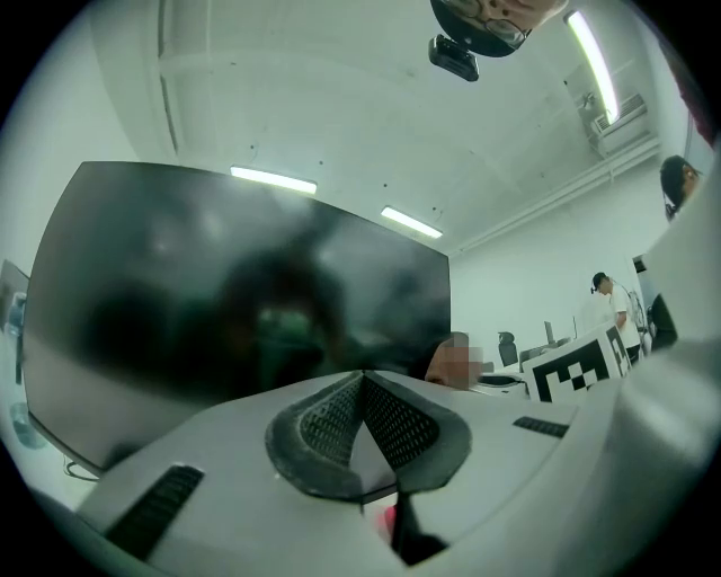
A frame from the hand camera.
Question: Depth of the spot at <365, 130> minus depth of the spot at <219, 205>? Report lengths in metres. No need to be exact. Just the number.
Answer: 1.6

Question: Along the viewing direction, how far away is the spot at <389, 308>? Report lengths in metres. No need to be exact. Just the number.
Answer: 0.2

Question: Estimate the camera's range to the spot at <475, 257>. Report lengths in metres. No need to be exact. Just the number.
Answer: 3.0

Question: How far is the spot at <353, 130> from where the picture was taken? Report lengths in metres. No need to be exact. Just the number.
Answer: 1.7

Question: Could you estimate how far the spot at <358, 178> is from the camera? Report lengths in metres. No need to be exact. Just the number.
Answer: 2.4

